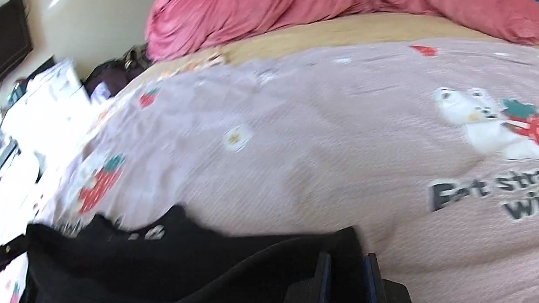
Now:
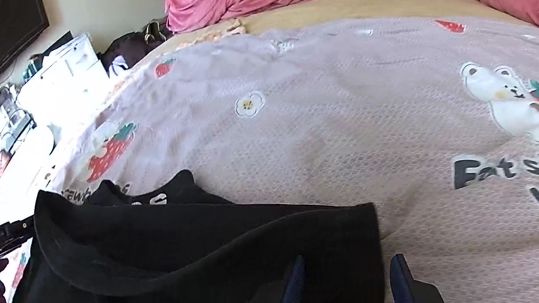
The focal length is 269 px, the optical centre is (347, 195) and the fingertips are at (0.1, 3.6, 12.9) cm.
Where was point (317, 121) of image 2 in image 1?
[303, 153]
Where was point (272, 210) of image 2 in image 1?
[266, 240]
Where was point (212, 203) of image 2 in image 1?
[208, 235]
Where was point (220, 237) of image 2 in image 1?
[218, 268]
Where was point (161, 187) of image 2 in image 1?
[155, 221]
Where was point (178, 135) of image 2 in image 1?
[167, 168]
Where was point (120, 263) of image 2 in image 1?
[121, 295]
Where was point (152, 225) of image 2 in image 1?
[150, 256]
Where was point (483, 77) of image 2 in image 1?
[456, 101]
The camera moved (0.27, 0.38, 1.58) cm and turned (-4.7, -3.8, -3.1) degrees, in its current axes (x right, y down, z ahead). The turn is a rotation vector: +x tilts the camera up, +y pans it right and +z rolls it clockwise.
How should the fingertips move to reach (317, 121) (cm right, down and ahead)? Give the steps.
Same point in image 1: (303, 153)
Lens distortion: small
Corrected for the turn = (303, 153) rotated by (4.7, 3.8, 3.1) degrees = (324, 129)
Disparity in y = 129 - 121 = 8 px, too small to triangulate
Depth by eye ~ 22.6 cm
Right of the camera ~ -2.6 cm
Down from the camera ~ -6.4 cm
Offset = (right, down, depth) - fingertips = (-2.6, -6.4, 22.6) - (0.1, 3.6, 12.9) = (-2.7, -10.0, 9.7) cm
Between the fingers? no
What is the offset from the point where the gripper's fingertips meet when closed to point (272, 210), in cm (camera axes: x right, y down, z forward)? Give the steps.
Same point in image 1: (266, 240)
Lens distortion: too large to triangulate
Depth by eye ~ 16.0 cm
Right of the camera = (x - centre x) * depth / focal length = (272 - 347) * 16.0 / 269 = -4.5 cm
Down from the camera = (y - centre y) * depth / focal length = (210 - 195) * 16.0 / 269 = 0.9 cm
Offset = (right, down, depth) - fingertips = (-4.5, 0.9, 16.0) - (0.1, 3.6, 12.9) = (-4.6, -2.7, 3.1) cm
Between the fingers? no
